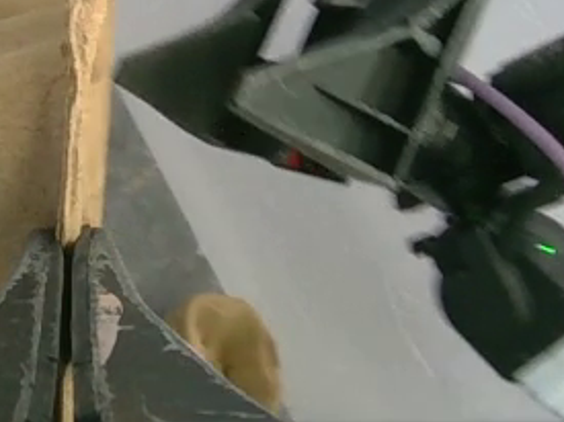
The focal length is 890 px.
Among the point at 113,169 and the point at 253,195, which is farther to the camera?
the point at 253,195

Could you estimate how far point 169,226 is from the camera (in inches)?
35.50

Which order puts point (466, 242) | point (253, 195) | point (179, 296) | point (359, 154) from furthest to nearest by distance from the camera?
1. point (253, 195)
2. point (179, 296)
3. point (466, 242)
4. point (359, 154)

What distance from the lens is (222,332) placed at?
800 mm

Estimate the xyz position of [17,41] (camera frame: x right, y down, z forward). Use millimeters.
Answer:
(-46, -29, 148)

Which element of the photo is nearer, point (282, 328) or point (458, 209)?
point (458, 209)

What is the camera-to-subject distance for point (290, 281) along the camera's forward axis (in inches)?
36.72

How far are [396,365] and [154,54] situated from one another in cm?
57.3

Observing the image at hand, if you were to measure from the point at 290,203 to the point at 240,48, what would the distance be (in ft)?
1.589

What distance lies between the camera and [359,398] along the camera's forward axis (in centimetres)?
93.1

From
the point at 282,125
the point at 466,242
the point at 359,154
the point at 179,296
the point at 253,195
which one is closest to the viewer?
the point at 282,125

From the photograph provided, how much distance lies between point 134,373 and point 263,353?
2.373 ft

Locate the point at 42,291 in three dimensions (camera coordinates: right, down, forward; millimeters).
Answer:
(-30, 10, 108)

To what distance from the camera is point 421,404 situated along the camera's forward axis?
35.56 inches

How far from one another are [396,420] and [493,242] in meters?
0.496

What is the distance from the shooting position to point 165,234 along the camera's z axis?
88.8cm

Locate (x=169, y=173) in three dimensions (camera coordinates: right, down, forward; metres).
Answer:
(-0.120, -0.040, 0.938)

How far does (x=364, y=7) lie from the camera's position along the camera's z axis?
0.418 metres

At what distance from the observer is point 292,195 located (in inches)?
35.84

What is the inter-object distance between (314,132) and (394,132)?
1.43 inches

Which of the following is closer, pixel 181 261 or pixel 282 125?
pixel 282 125

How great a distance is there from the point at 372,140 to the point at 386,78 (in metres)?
0.026

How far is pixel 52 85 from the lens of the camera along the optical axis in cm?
13.9
